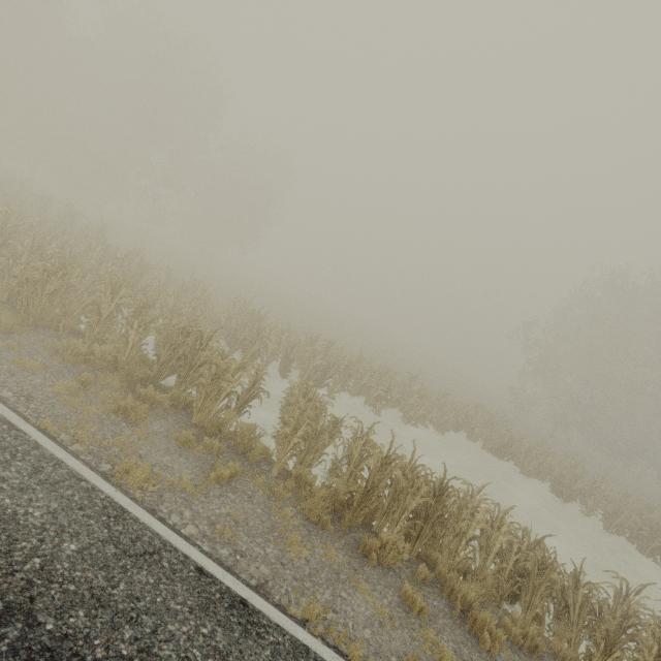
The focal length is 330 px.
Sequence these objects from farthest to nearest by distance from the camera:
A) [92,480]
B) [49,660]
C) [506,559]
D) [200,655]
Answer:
[506,559]
[92,480]
[200,655]
[49,660]

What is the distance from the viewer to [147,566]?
13.2 ft

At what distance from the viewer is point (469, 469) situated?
16.2m

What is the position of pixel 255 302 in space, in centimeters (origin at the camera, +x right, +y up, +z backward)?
(-588, 223, -2597)

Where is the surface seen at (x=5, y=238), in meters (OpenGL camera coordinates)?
(-9.93, 2.83, -10.10)

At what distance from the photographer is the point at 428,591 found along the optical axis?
6.13 meters

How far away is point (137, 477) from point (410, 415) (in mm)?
13078

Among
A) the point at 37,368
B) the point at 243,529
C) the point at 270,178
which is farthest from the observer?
the point at 270,178

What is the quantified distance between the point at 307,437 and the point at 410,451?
24.0 feet

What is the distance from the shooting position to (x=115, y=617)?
3.39 m

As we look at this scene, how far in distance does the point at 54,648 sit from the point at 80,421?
151 inches

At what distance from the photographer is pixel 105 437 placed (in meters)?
5.89

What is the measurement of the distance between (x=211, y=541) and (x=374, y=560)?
298 centimetres

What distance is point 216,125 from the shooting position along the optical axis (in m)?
31.9

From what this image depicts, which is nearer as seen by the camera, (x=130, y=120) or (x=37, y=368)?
(x=37, y=368)

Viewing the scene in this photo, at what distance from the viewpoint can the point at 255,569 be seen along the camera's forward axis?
4.88m

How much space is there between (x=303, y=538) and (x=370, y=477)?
5.31ft

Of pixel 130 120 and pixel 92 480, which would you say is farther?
pixel 130 120

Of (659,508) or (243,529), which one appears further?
(659,508)

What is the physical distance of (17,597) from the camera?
10.4 feet
